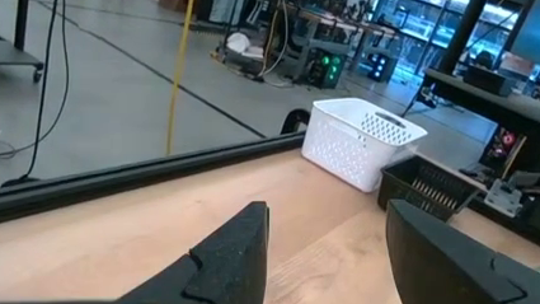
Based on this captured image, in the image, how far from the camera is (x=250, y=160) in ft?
1.88

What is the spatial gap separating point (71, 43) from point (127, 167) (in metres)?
3.69

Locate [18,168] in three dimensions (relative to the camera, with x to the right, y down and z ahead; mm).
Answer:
(-1084, 71, 1808)

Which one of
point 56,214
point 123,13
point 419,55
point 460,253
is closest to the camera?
point 460,253

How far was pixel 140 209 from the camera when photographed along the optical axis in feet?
1.30

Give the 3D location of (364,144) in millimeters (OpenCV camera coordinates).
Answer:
(132, -11, 571)

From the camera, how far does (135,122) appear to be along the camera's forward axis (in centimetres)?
256.6

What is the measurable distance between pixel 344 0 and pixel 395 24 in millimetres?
694

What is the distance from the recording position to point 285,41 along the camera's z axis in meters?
4.81

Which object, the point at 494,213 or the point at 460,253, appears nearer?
the point at 460,253

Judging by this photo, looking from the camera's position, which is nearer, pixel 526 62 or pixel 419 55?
pixel 526 62

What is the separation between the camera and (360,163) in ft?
1.91

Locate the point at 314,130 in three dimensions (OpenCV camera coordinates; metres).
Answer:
(0.067, -0.033, 0.618)

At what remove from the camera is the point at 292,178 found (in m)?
0.56

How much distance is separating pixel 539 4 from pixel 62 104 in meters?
2.41

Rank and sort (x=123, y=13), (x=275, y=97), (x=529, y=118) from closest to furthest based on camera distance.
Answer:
(x=529, y=118) < (x=275, y=97) < (x=123, y=13)

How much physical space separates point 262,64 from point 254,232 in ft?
15.60

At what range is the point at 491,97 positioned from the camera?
1067mm

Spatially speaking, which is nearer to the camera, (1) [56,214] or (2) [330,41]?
(1) [56,214]

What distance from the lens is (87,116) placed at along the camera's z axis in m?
2.44

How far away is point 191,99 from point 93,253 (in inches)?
119.42

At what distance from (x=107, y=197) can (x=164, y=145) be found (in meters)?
2.06

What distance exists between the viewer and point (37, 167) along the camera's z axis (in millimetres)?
1847
